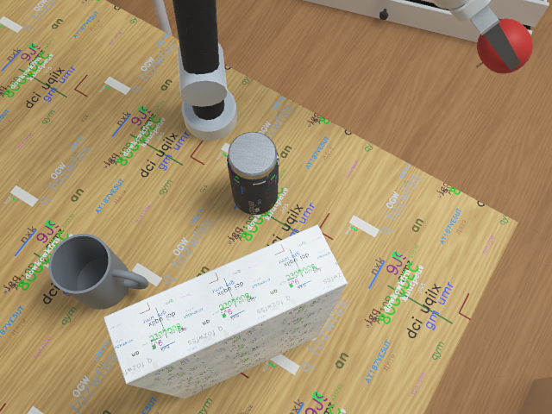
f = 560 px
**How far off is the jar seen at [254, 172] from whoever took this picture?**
It's 26.1 inches away.

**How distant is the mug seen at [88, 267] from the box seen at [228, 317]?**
I'd say 15.3 inches.

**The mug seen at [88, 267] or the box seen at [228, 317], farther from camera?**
The more distant is the mug.

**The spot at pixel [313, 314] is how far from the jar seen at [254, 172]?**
I get 8.2 inches.

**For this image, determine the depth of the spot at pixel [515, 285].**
Its depth is about 56.8 inches.

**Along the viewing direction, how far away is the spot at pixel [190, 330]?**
It's roughly 16.9 inches from the lens.

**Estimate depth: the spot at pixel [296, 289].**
It's about 17.4 inches away.

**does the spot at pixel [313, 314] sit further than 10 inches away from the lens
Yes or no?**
Yes.

